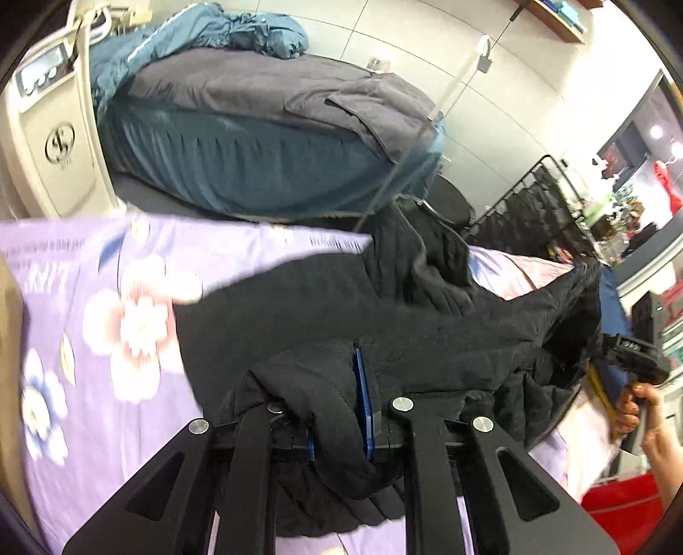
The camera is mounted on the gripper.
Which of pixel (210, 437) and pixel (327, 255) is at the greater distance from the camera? pixel (327, 255)
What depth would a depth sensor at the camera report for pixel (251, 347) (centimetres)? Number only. 23.4
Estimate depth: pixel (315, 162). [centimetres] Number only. 67.4
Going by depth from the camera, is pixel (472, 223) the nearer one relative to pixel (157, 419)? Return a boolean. false
